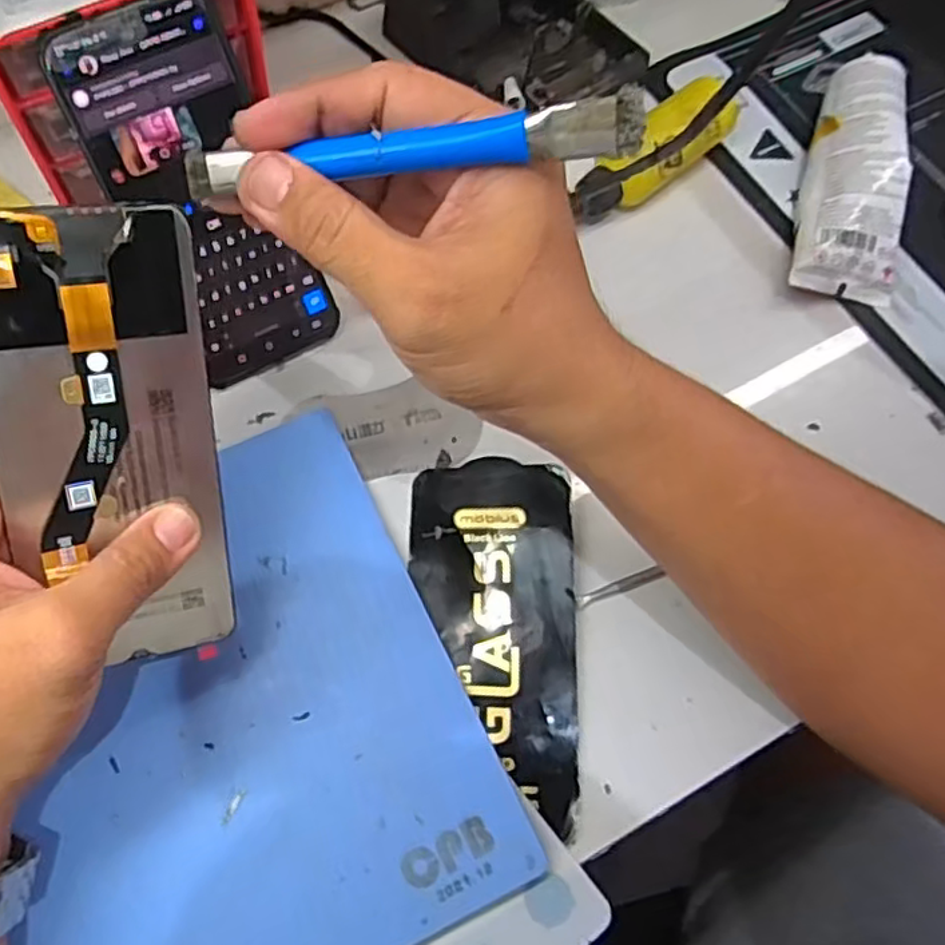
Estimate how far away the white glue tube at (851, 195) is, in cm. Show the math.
Opposite edges: (871, 52), (838, 297)
True size across the view ~ 13.2 cm
Apparent size = sqrt((871 - 838)**2 + (297 - 52)**2) = 247 px
Focal length ~ 780 px
Distance = focal length * true size / apparent size = 780 * 13.2 / 247 = 41.7 cm
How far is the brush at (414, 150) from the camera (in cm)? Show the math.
Opposite edges: (190, 188), (646, 118)
True size across the view ~ 13.6 cm
Apparent size = sqrt((646 - 190)**2 + (188 - 118)**2) = 461 px
Distance = focal length * true size / apparent size = 780 * 13.6 / 461 = 23.0 cm
